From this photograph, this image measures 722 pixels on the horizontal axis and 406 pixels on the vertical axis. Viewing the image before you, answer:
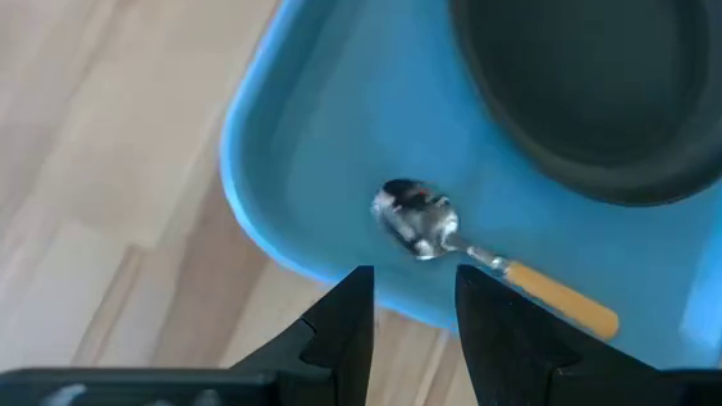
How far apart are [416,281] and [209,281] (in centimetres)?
11.7

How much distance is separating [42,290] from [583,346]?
0.808 feet

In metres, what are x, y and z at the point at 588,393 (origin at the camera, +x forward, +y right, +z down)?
(0.048, 0.028, 0.023)

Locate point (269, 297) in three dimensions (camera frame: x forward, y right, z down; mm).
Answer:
(235, -51, 53)

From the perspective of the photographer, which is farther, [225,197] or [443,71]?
[443,71]

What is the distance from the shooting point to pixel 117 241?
8.69 inches

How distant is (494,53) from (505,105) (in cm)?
3.5

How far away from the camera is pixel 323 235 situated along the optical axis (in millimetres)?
240

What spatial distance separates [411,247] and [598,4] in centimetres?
22.3

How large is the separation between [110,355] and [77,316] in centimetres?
2.6

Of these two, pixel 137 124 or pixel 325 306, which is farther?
pixel 137 124

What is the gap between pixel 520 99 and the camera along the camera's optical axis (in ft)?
0.87

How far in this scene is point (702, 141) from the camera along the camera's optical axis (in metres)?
0.28

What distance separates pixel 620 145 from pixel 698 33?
12.1 cm

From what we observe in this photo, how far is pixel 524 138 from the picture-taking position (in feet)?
0.85

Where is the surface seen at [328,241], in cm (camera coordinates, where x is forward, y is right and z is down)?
(24.0, -1.9, 2.2)

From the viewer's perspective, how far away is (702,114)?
11.49 inches

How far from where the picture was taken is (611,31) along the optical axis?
0.948 feet

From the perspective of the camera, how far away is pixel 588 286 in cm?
27.8

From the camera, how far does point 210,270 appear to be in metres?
0.23

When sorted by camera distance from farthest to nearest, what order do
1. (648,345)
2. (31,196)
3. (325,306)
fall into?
(648,345) → (31,196) → (325,306)

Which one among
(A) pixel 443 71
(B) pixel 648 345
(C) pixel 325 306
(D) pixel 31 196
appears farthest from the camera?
(B) pixel 648 345

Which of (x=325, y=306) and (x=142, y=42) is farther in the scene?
(x=142, y=42)
